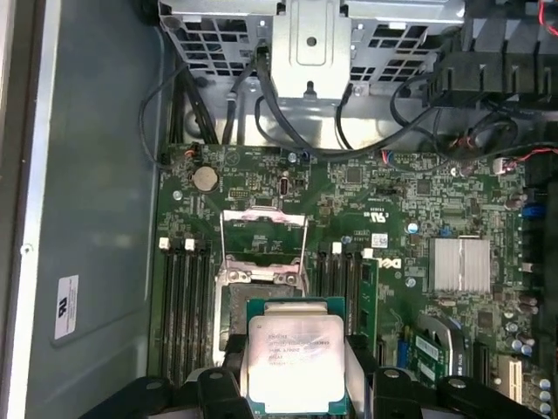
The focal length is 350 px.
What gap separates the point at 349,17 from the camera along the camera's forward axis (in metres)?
0.214

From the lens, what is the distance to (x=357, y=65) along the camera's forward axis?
0.272m

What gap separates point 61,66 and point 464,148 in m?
0.282

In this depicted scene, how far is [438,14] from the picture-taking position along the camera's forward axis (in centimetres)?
21.4

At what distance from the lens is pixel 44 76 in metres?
0.142

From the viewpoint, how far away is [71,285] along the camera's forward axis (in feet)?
0.590

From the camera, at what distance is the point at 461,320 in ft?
0.910

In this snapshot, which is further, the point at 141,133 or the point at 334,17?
the point at 141,133

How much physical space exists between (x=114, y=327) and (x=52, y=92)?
15.2 cm

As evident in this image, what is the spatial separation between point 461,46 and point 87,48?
221mm

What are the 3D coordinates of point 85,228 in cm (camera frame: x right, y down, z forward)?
(-10.6, 0.8, 19.0)

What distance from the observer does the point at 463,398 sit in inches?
3.82

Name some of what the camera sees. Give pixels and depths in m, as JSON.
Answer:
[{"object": "cpu cover", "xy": [263, 229], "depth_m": 0.285}, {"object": "green motherboard", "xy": [392, 201], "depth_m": 0.285}, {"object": "silver heatsink", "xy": [459, 264], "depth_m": 0.270}]

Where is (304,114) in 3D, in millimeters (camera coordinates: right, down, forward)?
(25, -87, 305)

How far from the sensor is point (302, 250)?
27.8 cm

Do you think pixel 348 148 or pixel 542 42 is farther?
pixel 348 148

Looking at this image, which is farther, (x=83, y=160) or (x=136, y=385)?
(x=83, y=160)

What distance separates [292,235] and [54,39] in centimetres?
19.8
